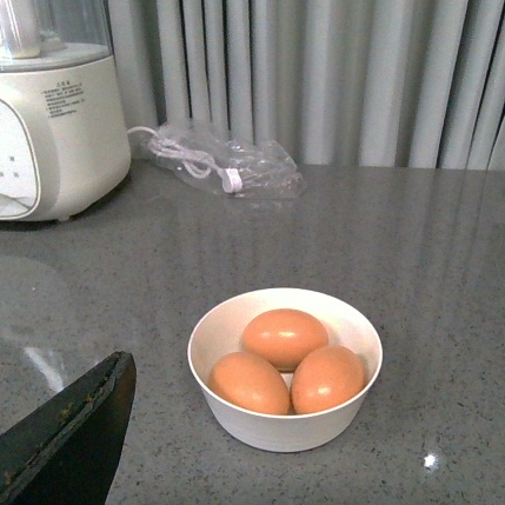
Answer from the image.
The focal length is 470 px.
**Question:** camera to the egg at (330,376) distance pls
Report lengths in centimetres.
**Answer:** Depth: 26.6 centimetres.

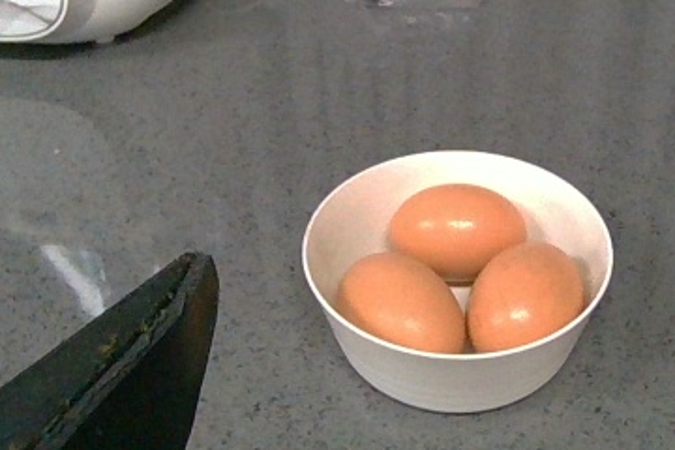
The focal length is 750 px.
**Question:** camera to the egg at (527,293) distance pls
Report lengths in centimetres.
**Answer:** Depth: 26.5 centimetres.

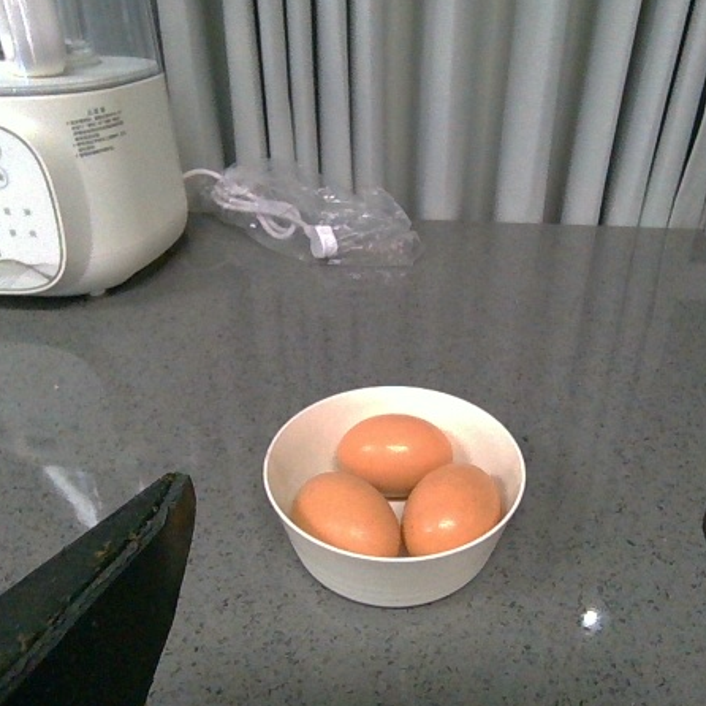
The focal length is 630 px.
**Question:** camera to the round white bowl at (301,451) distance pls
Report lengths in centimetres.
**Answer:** Depth: 31.7 centimetres.

